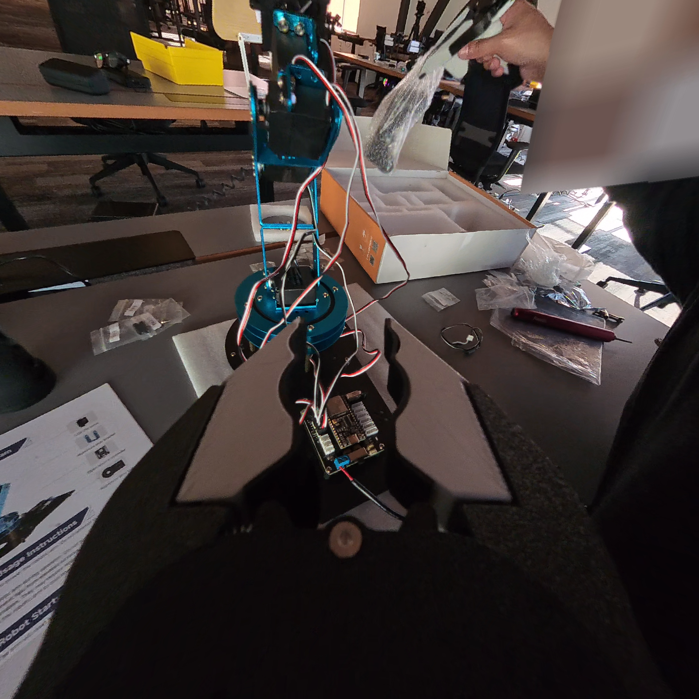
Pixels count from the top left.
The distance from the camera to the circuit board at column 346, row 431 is 27.0 centimetres.
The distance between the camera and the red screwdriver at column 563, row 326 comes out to 48.3 centimetres.
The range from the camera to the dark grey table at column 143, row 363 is 33.3 centimetres.
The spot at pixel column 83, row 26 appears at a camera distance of 163.6 centimetres.
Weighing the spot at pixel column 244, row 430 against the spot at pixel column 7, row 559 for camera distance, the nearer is the spot at pixel column 244, row 430.
